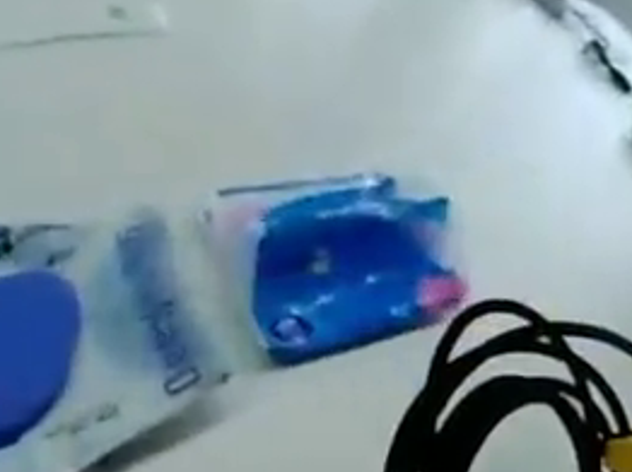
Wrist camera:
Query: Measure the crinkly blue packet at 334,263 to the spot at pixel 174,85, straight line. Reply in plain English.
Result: ~182 millimetres
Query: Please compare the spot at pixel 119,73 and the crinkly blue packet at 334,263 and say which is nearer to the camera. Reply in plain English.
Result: The crinkly blue packet at 334,263, by the look of it.
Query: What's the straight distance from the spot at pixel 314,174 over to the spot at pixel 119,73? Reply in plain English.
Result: ~162 millimetres
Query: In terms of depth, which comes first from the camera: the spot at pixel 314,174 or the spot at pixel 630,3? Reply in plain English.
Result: Should be the spot at pixel 314,174.
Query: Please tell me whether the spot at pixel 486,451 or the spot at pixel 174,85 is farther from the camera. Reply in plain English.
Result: The spot at pixel 174,85, I'd say.
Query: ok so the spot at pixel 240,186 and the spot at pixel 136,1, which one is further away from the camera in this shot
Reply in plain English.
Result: It would be the spot at pixel 136,1.
